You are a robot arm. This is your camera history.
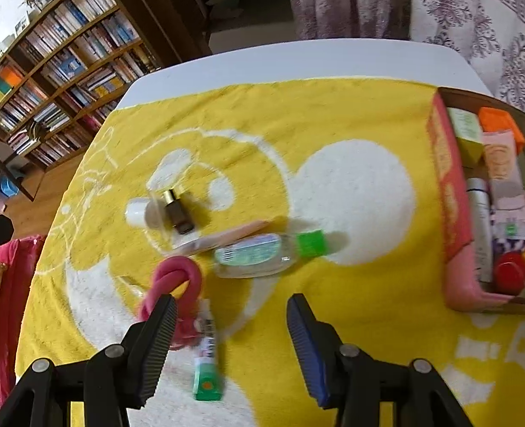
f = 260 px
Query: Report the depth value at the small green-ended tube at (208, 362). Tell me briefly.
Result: Its depth is about 19.1 cm.
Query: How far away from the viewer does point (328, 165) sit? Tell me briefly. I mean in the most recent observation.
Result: Looks like 27.7 cm.
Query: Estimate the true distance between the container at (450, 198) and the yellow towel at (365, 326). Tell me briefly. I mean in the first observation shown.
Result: approx 14.6 cm
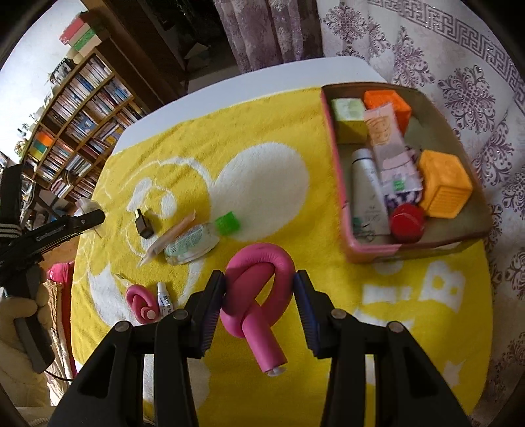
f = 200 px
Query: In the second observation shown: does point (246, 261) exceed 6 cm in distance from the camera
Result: Yes.
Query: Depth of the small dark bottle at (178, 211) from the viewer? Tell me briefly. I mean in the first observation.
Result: I'd say 26.4 cm.
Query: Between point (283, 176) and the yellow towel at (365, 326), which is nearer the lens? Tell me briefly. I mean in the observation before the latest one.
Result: The yellow towel at (365, 326) is closer to the camera.
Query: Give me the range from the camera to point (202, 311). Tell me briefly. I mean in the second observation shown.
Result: 7.6 cm or so.
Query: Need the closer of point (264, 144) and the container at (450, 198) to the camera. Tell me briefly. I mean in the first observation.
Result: The container at (450, 198).
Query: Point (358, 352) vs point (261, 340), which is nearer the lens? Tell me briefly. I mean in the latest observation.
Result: Point (358, 352), it seems.
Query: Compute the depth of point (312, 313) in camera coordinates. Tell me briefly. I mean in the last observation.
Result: I'd say 7.6 cm.
